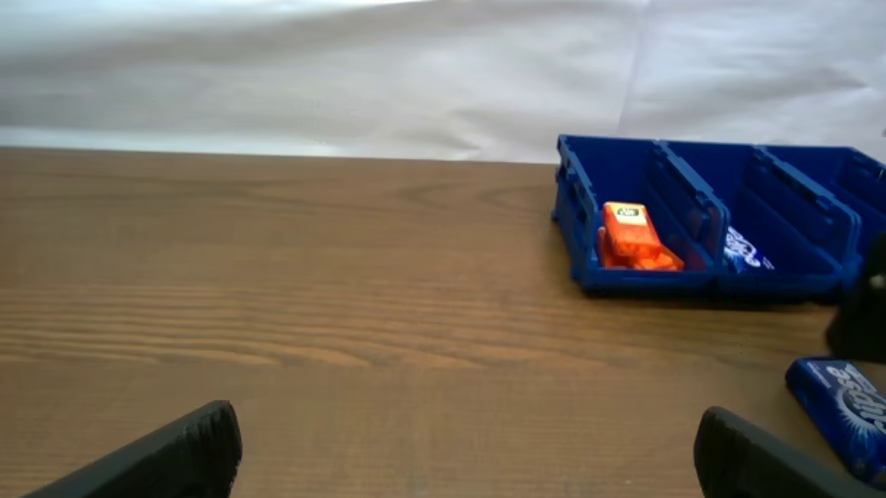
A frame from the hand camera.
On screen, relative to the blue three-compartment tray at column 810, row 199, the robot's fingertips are lower.
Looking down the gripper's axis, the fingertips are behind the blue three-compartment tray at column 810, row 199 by 311 mm.
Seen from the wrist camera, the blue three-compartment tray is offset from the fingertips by 267 mm to the right.
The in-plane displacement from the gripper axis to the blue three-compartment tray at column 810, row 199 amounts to 267 mm to the right and 51 mm down.
